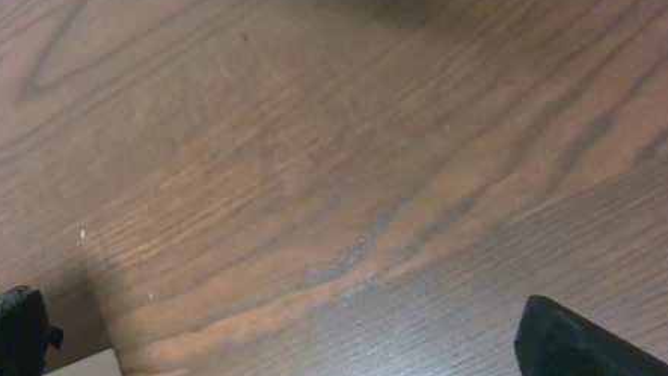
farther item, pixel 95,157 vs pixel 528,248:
Pixel 95,157.
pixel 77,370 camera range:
296 millimetres.
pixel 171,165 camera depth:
323 millimetres.
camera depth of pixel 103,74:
340 millimetres.
